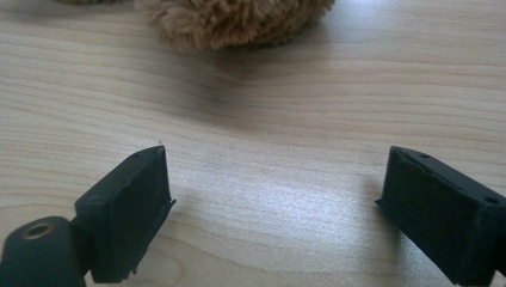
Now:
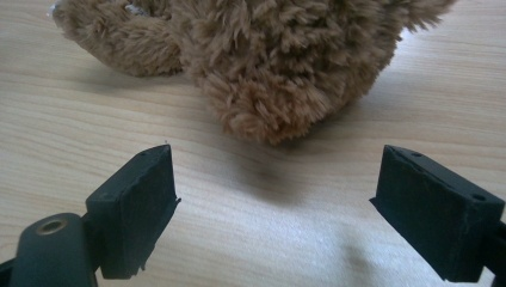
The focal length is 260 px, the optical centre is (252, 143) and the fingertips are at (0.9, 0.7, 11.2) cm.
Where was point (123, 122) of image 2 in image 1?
[55, 53]
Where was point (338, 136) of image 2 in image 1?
[299, 60]
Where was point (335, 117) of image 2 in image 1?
[297, 41]
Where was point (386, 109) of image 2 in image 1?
[351, 31]
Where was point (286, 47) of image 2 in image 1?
out of view
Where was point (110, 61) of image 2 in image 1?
out of view
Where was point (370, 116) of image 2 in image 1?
[335, 38]
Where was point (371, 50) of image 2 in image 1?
out of view
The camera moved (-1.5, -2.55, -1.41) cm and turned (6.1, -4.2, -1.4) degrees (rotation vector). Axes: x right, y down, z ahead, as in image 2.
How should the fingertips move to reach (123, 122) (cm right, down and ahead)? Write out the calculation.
In image 1: (55, 53)
Lens distortion: small
Corrected for the turn = (55, 53) rotated by (-6.1, 4.2, 1.4) degrees = (90, 82)
Parallax in y = 82 - 122 = -40 px
Pixels from centre = 82 - 143 = -61 px
Depth = (focal length * move down - pixels from centre * move ahead) / parallax = (260 * (-2.55) - (-61) * (-1.41)) / (-40) = (-663 - 86.01) / (-40) = -749.01 / (-40) = 18.7 cm
Right of the camera = (x - centre x) * depth / focal length = (123 - 252) * 18.7 / 260 = -9.3 cm
Down from the camera = (y - centre y) * depth / focal length = (122 - 143) * 18.7 / 260 = -1.5 cm
Offset = (right, down, depth) - fingertips = (-9.3, -1.5, 18.7) - (0.9, 0.7, 11.2) = (-10.2, -2.2, 7.5) cm
Between the fingers? no
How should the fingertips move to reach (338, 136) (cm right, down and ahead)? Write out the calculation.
In image 1: (299, 60)
Lens distortion: small
Corrected for the turn = (299, 60) rotated by (-6.1, 4.2, 1.4) degrees = (319, 90)
Parallax in y = 90 - 136 = -46 px
Pixels from centre = 90 - 143 = -53 px
Depth = (focal length * move down - pixels from centre * move ahead) / parallax = (260 * (-2.55) - (-53) * (-1.41)) / (-46) = (-663 - 74.73) / (-46) = -737.73 / (-46) = 16.0 cm
Right of the camera = (x - centre x) * depth / focal length = (338 - 252) * 16.0 / 260 = 5.3 cm
Down from the camera = (y - centre y) * depth / focal length = (136 - 143) * 16.0 / 260 = -0.4 cm
Offset = (right, down, depth) - fingertips = (5.3, -0.4, 16.0) - (0.9, 0.7, 11.2) = (4.4, -1.1, 4.8) cm
Between the fingers? no
